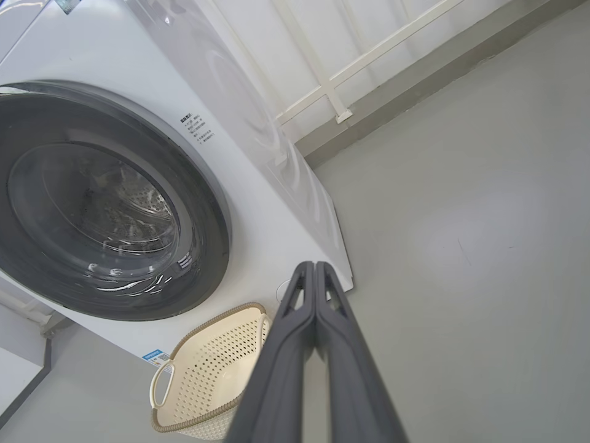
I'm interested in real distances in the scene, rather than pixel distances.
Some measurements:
Next, the distance between pixel (64, 203) and pixel (48, 88).
Roughly 26.1 cm in a straight line.
Which one is more distant from the lens: pixel (581, 108) or pixel (48, 88)?
Pixel (581, 108), by depth.
Estimate how far from the lens pixel (352, 263) is.
72.5 cm.
Say the depth of pixel (60, 368).
Estimated at 138.3 cm.
